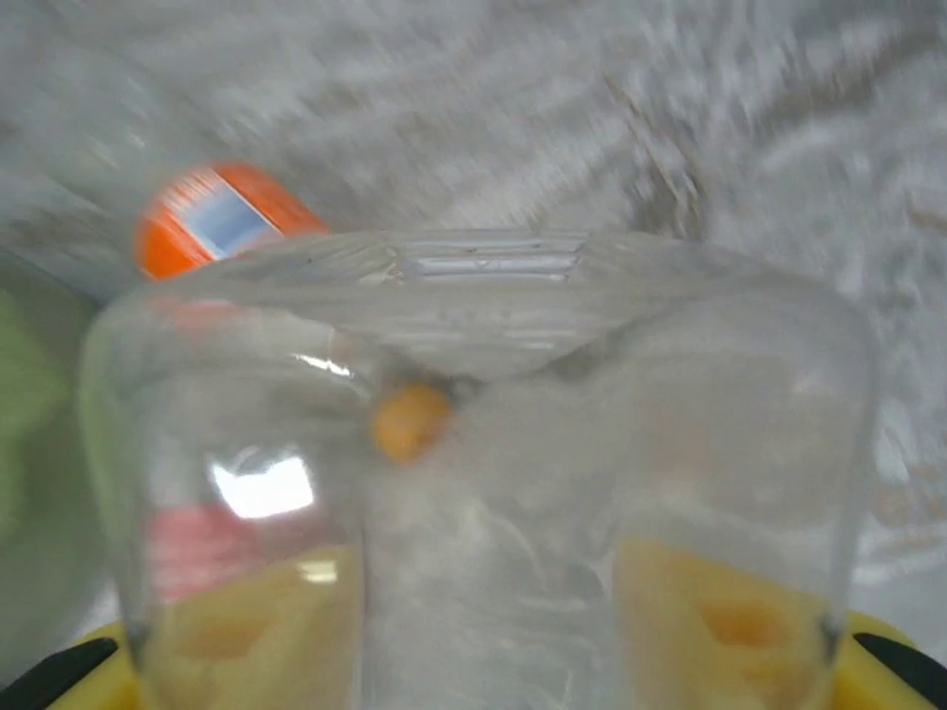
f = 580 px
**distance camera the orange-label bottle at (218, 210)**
21.5 cm.

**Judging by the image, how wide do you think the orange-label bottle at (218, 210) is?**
6.0 cm.

